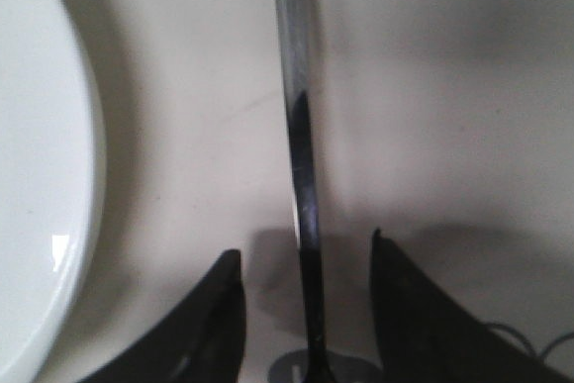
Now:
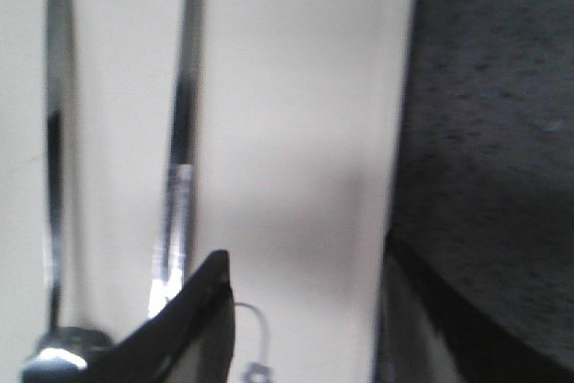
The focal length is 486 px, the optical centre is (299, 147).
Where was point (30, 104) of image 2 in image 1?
[249, 21]
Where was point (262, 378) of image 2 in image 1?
out of view
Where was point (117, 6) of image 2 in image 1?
out of view
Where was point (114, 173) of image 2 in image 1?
[371, 123]
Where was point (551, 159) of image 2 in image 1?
out of view
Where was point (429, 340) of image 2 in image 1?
on the gripper
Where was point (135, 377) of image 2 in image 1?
on the gripper
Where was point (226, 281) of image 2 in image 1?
on the gripper
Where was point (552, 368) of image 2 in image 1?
on the gripper
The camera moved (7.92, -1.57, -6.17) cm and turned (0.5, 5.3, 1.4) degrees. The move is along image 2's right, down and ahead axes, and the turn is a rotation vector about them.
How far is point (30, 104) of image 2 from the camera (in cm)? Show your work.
Same point in image 1: (249, 21)
Lens distortion: small
With the camera's turn undone = (249, 21) rotated by (-0.5, -5.3, -1.4) degrees = (200, 26)
Parallax in x = 200 - 30 = 170 px
Pixels from centre = 200 - 299 = -99 px
Depth = (focal length * move right - pixels from centre * move ahead) / parallax = (486 * 7.92 - (-99) * (-6.17)) / 170 = (3849.12 - 610.83) / 170 = 3238.29 / 170 = 19.0 cm
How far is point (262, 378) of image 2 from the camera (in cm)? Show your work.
Same point in image 1: out of view, so can't triangulate
Estimated depth: about 18.4 cm
